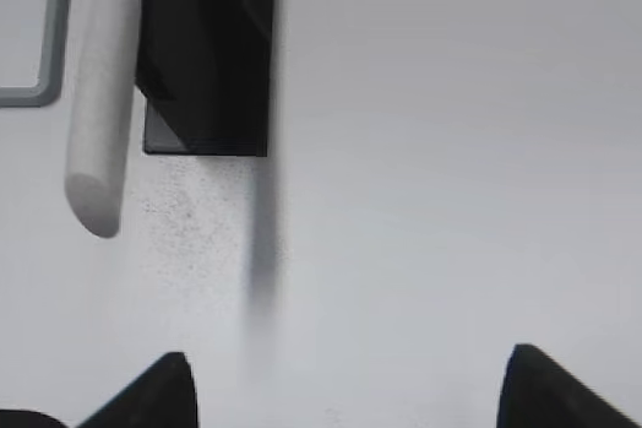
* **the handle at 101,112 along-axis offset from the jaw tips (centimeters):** 14
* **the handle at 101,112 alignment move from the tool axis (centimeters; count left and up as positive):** 9, 3
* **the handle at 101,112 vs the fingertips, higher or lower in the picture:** higher
